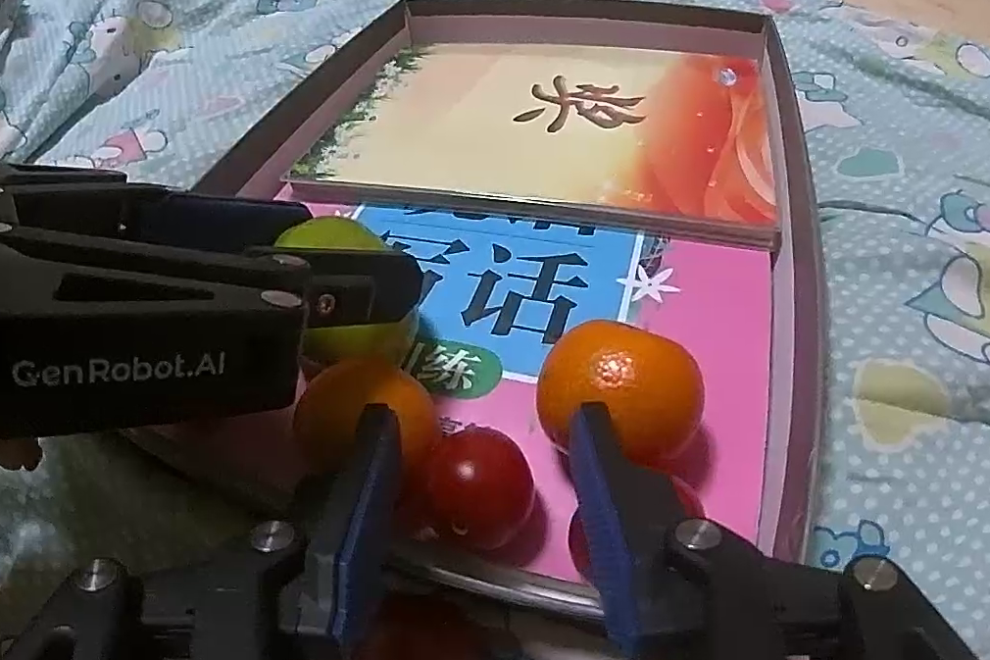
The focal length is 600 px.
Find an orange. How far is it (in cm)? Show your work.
Location: (646, 377)
Edge pixels: (539, 375), (703, 406)
Size in the image = sqrt((703 - 539)^2 + (406 - 375)^2) = 167 px
Physical size ≈ 4.0 cm
Distance = focal length * physical size / size in the image = 600 * 4.0 / 167 = 14.4 cm
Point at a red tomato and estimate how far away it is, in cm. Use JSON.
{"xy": [477, 475], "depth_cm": 12.6}
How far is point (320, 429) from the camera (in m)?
0.142
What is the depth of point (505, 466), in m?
0.129
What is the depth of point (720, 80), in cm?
27.3
